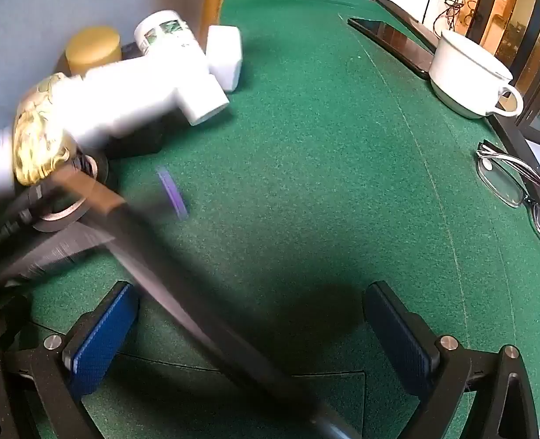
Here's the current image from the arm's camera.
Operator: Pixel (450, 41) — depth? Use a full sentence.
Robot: Relative to the camera, pixel (450, 41) sits at a depth of 16.4 cm.
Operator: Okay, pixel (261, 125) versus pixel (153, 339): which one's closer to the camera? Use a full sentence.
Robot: Out of pixel (261, 125) and pixel (153, 339), closest to the camera is pixel (153, 339).
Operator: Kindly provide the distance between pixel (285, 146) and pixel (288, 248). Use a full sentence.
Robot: The straight-line distance between pixel (285, 146) and pixel (288, 248) is 6.5 cm.
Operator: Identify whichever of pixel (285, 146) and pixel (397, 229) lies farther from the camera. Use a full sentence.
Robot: Ranking pixel (285, 146) and pixel (397, 229) by depth, the farther comes out as pixel (285, 146).
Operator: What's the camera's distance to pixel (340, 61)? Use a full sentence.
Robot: The photo places pixel (340, 61) at a depth of 22.3 cm.
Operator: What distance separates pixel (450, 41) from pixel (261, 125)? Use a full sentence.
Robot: The distance of pixel (450, 41) from pixel (261, 125) is about 20.2 cm.
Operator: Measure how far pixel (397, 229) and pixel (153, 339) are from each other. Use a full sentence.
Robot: distance from pixel (397, 229) to pixel (153, 339) is roughly 13.0 cm
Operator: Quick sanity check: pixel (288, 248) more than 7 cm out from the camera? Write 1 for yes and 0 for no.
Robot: 1
